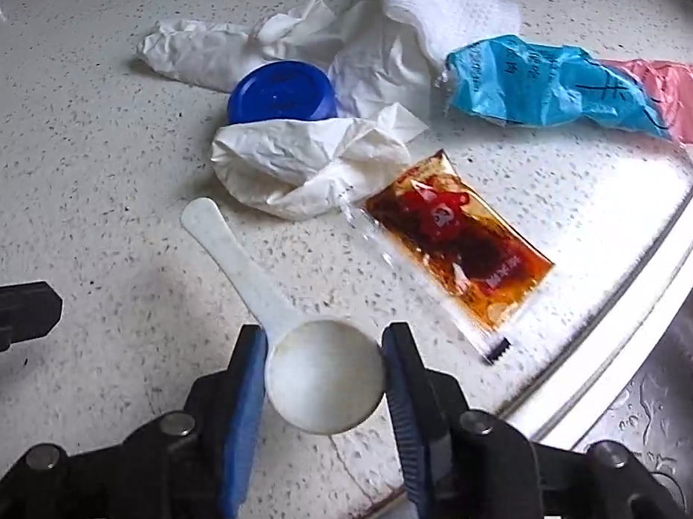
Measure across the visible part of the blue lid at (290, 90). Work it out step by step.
Physical span: about 4.0 cm
Edge pixels: (230, 93), (333, 88)
Apparent span = sqrt((333 - 230)^2 + (93 - 88)^2) = 103 px
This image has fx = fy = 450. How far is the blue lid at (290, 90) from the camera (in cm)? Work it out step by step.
Depth = focal length * physical span / apparent span = 450 * 4.0 / 103 = 17.5 cm
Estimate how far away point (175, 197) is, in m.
0.169
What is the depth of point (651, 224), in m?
0.158
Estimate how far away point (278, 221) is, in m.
0.164
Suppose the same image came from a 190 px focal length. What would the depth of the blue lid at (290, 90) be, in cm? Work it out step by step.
Depth = focal length * physical span / apparent span = 190 * 4.0 / 103 = 7.4 cm
